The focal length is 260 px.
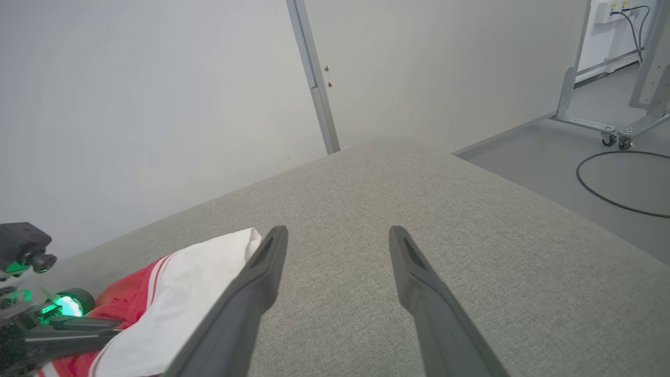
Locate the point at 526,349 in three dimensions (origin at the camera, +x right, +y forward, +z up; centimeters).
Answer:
(15.8, 20.5, -13.3)

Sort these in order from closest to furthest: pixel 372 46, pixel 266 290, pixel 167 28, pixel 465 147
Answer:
pixel 266 290
pixel 167 28
pixel 372 46
pixel 465 147

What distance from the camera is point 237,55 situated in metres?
0.526

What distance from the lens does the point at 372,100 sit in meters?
0.706

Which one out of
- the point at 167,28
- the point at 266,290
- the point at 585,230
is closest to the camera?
the point at 266,290

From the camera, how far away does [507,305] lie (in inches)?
9.33

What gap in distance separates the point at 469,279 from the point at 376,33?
1.983 feet

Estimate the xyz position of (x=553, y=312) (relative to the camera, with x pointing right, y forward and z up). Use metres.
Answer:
(0.196, 0.223, -0.112)

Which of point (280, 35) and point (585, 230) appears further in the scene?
point (280, 35)

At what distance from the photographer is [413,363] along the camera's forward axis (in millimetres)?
211

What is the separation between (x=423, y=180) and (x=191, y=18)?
1.682 ft

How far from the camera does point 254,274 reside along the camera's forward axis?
0.261 ft

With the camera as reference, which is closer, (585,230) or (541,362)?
(541,362)

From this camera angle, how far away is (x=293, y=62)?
22.69 inches

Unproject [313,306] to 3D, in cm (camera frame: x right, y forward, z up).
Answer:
(-2.2, 27.4, -12.7)

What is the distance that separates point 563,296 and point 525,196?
147 mm

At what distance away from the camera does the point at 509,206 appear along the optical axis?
333 millimetres

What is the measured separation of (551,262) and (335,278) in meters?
0.227

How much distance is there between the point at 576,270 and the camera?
0.246 m

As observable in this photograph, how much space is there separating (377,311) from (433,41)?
0.731 meters

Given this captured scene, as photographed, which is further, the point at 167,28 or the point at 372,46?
the point at 372,46

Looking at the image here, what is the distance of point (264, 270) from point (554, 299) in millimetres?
281

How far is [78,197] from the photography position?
0.514 m
